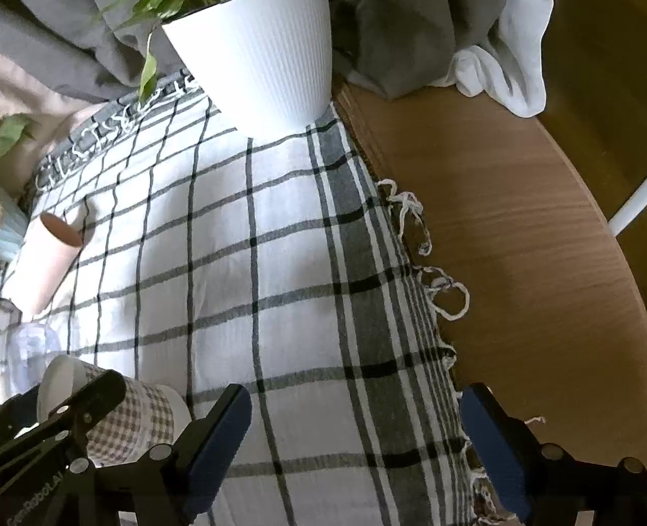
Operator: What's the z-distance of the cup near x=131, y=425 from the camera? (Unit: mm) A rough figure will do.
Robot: roughly 139 mm
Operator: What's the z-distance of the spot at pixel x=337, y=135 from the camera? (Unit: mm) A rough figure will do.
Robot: roughly 271 mm
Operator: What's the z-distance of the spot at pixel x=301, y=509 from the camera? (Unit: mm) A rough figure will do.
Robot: roughly 150 mm
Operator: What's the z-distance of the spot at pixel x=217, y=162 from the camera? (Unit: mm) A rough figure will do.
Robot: roughly 299 mm
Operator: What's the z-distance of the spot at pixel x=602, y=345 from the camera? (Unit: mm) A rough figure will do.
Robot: roughly 155 mm
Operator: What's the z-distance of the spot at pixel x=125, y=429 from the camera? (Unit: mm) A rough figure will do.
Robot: roughly 133 mm
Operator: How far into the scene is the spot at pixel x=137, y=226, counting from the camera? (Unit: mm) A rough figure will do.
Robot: roughly 290 mm
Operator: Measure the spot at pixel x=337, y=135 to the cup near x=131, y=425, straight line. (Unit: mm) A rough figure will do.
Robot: roughly 272 mm
